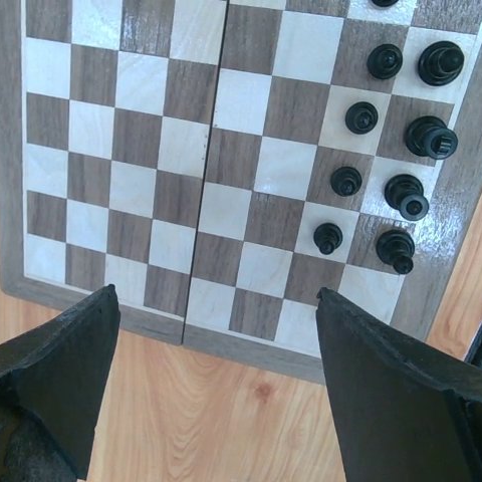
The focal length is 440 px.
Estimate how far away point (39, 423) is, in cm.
8.3
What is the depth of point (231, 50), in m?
0.22
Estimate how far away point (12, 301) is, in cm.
35.1
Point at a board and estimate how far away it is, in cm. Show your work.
Position in the image: (188, 95)
Opposite edges: (18, 190), (479, 190)
Apparent span = 479 - 18 = 461 px
Real span: about 27.2 cm
Depth = focal length * real span / apparent span = 440 * 27.2 / 461 = 26.0 cm
